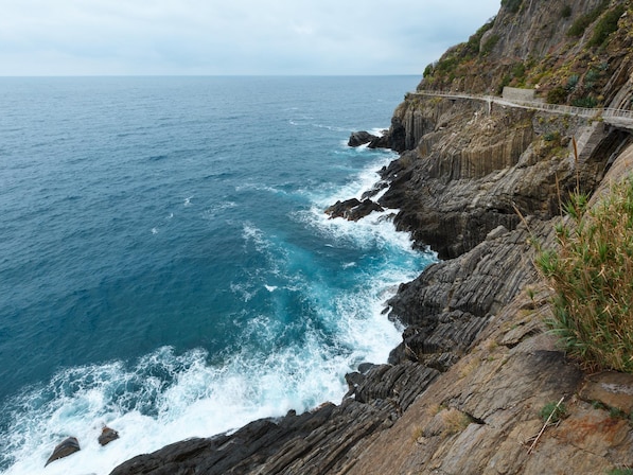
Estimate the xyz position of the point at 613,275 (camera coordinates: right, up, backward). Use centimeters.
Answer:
(738, -94, -933)

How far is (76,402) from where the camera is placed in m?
28.8

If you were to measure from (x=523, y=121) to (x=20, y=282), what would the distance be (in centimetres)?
6022

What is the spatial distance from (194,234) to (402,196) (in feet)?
102

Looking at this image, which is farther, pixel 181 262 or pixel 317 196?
pixel 317 196

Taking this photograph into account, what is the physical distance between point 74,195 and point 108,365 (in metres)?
44.8

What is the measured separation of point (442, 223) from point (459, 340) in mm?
21664

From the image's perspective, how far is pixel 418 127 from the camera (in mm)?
74457

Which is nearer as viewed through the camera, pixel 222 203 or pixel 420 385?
pixel 420 385

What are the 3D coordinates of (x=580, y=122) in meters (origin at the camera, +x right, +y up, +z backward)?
(25.22, 10.99, -35.79)

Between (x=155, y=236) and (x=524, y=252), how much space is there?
45.2 meters

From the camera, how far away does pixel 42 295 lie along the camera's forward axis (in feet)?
131

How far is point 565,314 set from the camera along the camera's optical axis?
10894 mm

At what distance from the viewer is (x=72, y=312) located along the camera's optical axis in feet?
124

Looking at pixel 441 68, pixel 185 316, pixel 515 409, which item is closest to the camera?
pixel 515 409

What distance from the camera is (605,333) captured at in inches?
380

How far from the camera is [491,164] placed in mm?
44242

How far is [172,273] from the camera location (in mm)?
44079

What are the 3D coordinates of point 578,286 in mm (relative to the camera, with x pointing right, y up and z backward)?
(6952, -1308, -9946)

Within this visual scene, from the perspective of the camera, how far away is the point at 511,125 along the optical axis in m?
44.2

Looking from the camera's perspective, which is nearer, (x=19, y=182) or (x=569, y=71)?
(x=569, y=71)

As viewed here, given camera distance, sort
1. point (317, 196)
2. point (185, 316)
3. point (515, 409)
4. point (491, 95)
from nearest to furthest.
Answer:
1. point (515, 409)
2. point (185, 316)
3. point (491, 95)
4. point (317, 196)

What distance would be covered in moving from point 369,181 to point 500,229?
3643 centimetres
